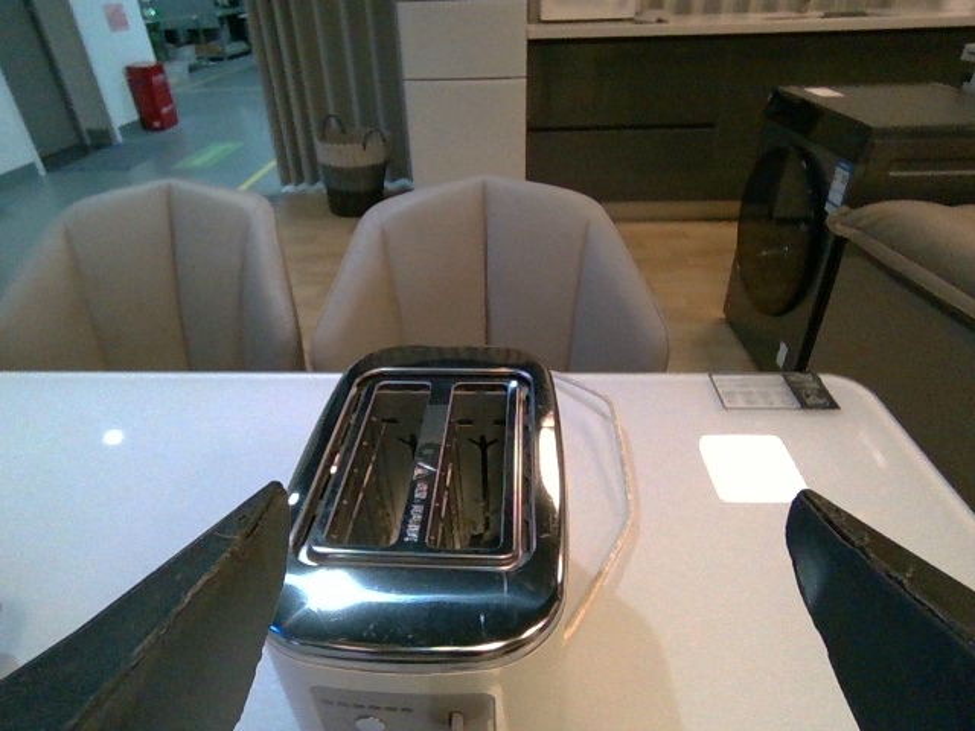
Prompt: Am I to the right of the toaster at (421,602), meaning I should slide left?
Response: Yes

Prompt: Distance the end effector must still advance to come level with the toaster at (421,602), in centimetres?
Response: 10.5

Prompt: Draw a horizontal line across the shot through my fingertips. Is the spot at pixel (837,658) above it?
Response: No

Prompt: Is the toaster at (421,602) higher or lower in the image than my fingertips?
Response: Lower

